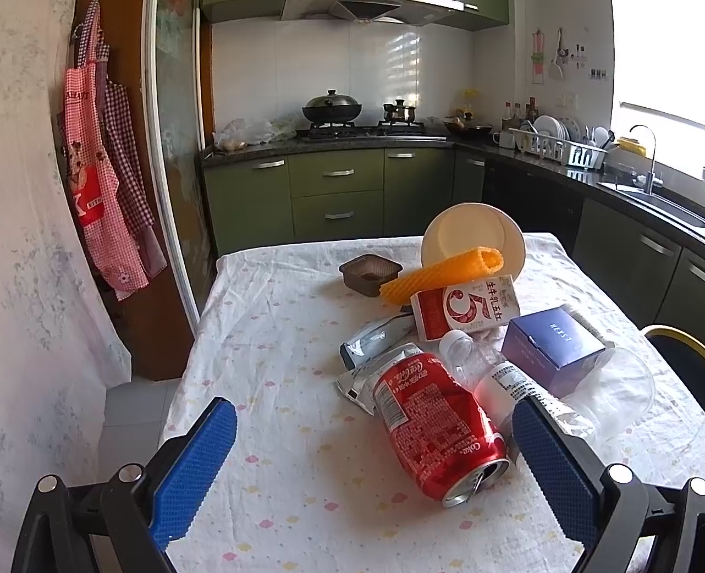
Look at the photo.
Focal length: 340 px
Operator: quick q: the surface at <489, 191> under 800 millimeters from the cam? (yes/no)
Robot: No
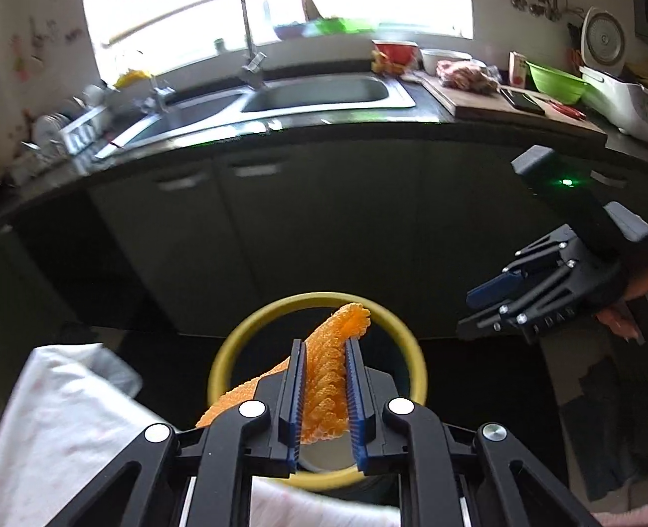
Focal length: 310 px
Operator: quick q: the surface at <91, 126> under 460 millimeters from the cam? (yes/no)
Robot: No
